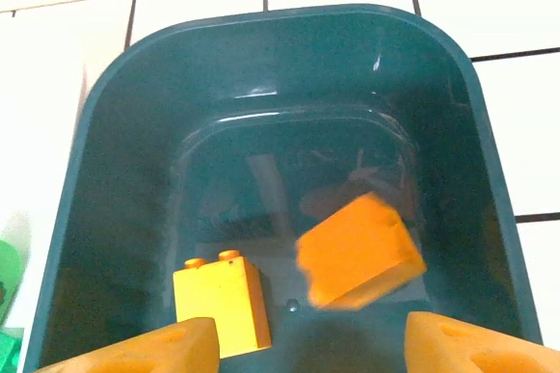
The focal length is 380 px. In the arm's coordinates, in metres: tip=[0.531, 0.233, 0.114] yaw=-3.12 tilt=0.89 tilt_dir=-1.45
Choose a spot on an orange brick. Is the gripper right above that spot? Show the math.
Orange brick: pixel (360, 249)
Spot straight below the gripper: (335, 349)
Offset right in the picture ≈ 0.015 m
Offset up in the picture ≈ 0.040 m
Picture right, in the arm's axes = (cos(yaw), sin(yaw)) = (cos(-3.12), sin(-3.12)) = (-1.000, -0.022)
Picture up, in the arm's axes = (-sin(yaw), cos(yaw)) = (0.022, -1.000)
Move = offset right · picture right + offset up · picture up = 0.015 · (-1.000, -0.022) + 0.040 · (0.022, -1.000) = (-0.014, -0.040) m
Target = tip + move = (0.531, 0.233) + (-0.014, -0.040) = (0.517, 0.193) m
Distance to move = √((-0.014)² + (-0.040)²) = 0.042 m
Lined up (within 0.02 m)? 0.042 ≥ 0.02, so no
